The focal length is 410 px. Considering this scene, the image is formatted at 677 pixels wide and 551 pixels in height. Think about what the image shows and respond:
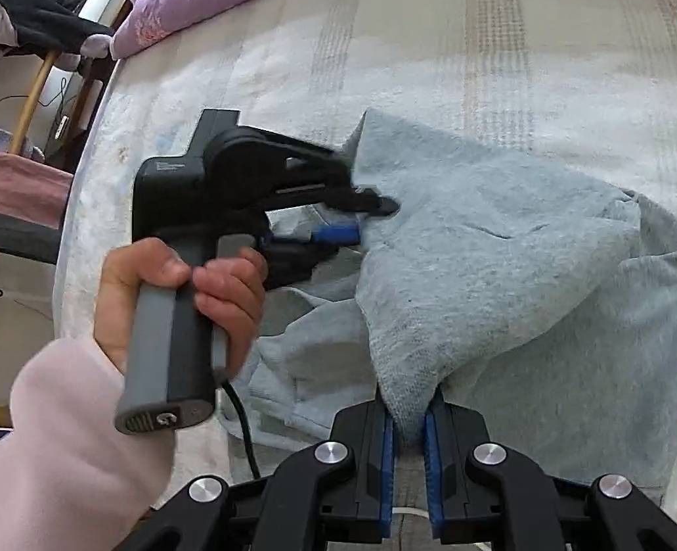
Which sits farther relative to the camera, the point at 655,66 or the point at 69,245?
the point at 69,245

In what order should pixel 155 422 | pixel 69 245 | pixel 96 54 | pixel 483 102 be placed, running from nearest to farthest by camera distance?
pixel 155 422
pixel 483 102
pixel 69 245
pixel 96 54

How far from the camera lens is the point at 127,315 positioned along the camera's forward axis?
176 millimetres

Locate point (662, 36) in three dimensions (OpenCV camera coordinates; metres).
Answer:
(0.308, -0.244, 0.258)

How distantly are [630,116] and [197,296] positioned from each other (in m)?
0.361

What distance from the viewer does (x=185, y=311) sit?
0.167 metres

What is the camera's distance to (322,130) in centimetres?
44.3

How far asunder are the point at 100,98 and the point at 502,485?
197.5 cm

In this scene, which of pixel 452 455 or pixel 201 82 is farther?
pixel 201 82

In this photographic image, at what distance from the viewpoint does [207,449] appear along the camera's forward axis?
471mm

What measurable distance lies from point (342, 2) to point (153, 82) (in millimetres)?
449

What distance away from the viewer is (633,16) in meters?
0.276

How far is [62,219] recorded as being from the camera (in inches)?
53.80

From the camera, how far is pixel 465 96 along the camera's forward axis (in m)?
0.357

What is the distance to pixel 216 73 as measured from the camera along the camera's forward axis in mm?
594

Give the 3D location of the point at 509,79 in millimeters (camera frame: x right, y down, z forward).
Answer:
(157, -190, 337)

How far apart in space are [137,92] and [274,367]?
2.278 ft
